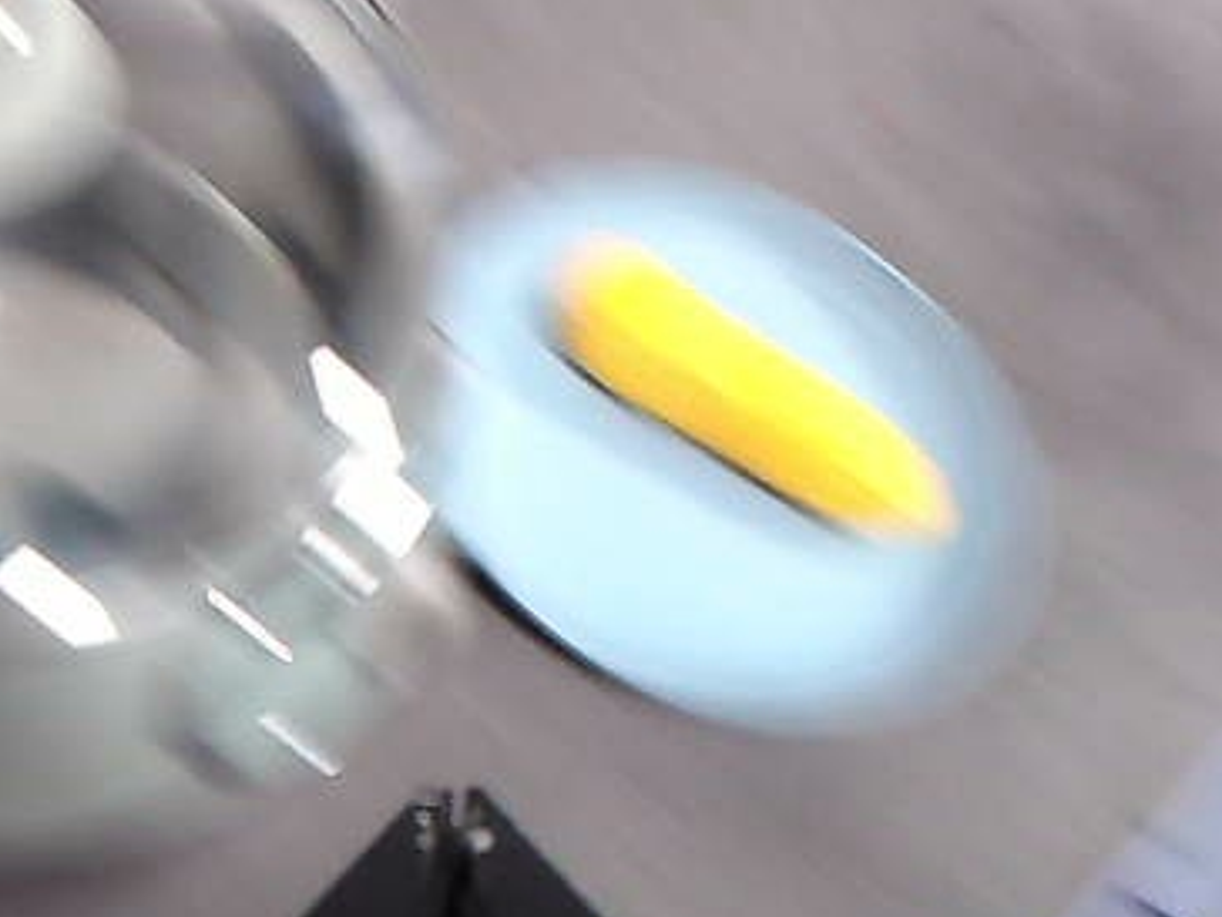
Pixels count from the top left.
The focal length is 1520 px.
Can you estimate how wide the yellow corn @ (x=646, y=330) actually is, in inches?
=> 1.6
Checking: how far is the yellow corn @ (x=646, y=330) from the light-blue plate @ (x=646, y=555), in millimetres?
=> 75
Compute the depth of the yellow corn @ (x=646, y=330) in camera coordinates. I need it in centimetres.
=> 50.0
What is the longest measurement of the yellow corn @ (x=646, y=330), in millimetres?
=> 152
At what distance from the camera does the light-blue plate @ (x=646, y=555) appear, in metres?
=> 0.490
